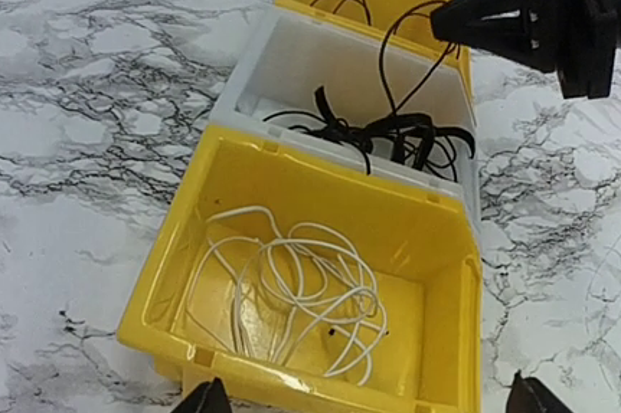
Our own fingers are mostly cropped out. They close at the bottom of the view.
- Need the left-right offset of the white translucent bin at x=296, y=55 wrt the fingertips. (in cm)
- Left by 5.0 cm
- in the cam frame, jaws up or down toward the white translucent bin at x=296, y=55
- Up
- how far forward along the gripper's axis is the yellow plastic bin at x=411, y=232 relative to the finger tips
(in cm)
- 16.2 cm
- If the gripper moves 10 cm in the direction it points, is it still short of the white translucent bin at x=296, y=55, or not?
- Yes
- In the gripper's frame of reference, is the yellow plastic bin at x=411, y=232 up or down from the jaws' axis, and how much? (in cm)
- Down by 6.3 cm
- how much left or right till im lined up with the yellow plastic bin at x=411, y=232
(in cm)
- Right by 2.4 cm
